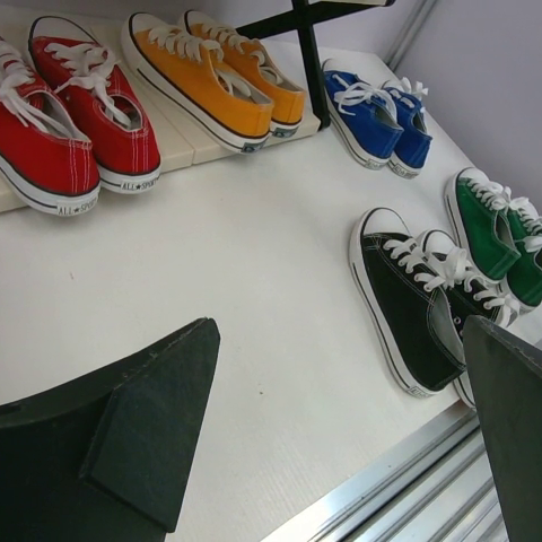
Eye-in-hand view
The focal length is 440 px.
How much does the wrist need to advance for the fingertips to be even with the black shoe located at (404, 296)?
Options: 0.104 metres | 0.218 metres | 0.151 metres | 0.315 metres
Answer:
0.218 metres
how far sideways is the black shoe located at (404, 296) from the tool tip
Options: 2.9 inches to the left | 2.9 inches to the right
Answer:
2.9 inches to the right
